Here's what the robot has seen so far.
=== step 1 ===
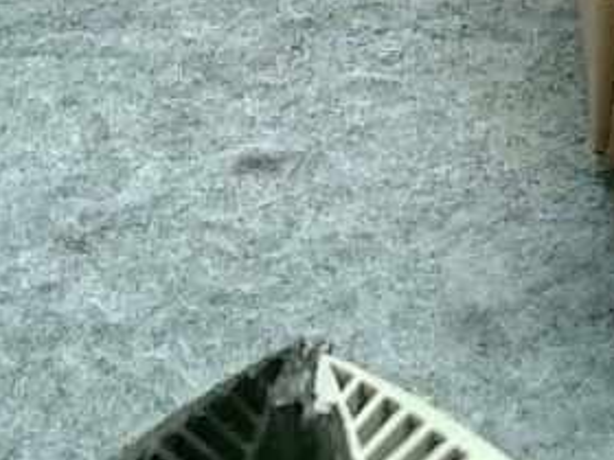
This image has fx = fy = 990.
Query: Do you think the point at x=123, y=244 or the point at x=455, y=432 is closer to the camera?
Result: The point at x=455, y=432.
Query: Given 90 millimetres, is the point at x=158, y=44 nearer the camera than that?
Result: No.
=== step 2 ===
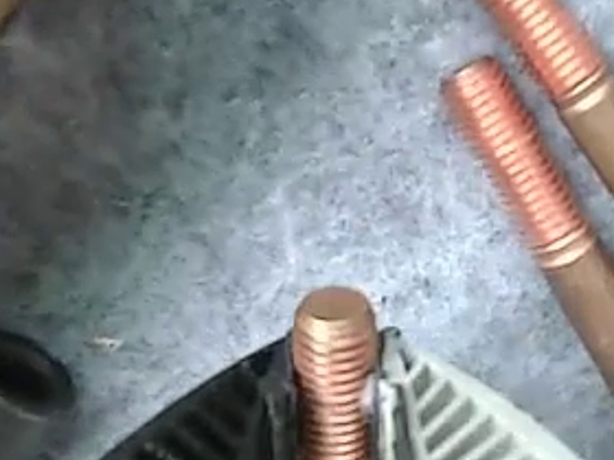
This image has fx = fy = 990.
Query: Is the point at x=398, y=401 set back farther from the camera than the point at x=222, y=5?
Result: No.
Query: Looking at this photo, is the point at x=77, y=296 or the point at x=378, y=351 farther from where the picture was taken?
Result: The point at x=77, y=296.
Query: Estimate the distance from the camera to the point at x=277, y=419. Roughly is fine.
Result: Approximately 118 millimetres.
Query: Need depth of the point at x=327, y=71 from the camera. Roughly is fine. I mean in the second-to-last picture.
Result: Approximately 191 millimetres.
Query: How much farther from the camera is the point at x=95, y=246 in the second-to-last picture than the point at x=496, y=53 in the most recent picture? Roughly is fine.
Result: 55 millimetres.
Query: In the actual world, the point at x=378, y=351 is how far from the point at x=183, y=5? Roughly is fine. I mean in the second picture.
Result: Approximately 56 millimetres.
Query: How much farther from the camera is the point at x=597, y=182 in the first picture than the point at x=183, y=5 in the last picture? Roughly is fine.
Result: 29 millimetres.
